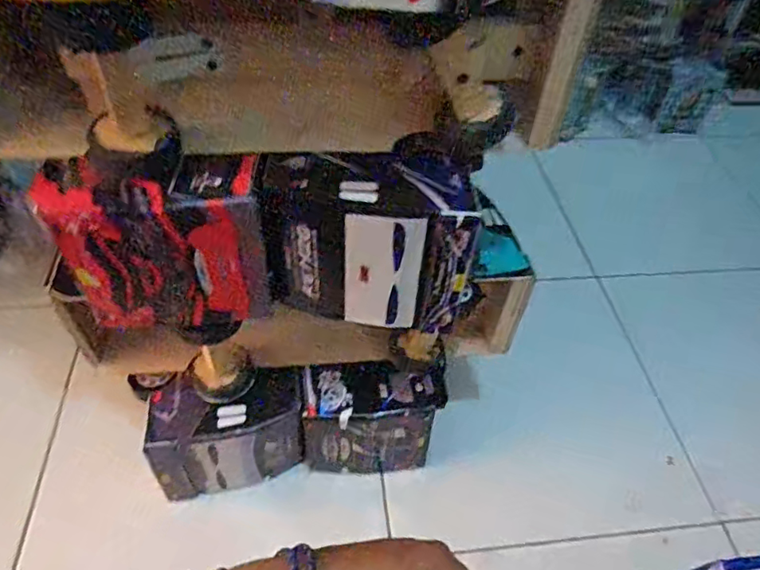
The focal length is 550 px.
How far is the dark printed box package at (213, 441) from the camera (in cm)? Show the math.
Endpoints: (145, 433), (303, 433)
True span ≈ 17.5 cm
Apparent span = 303 - 145 = 158 px
Depth = focal length * true span / apparent span = 550 * 17.5 / 158 = 60.9 cm
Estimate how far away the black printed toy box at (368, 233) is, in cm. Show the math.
Endpoints: (260, 226), (480, 226)
True span ≈ 17.7 cm
Apparent span = 480 - 260 = 220 px
Depth = focal length * true span / apparent span = 550 * 17.7 / 220 = 44.2 cm
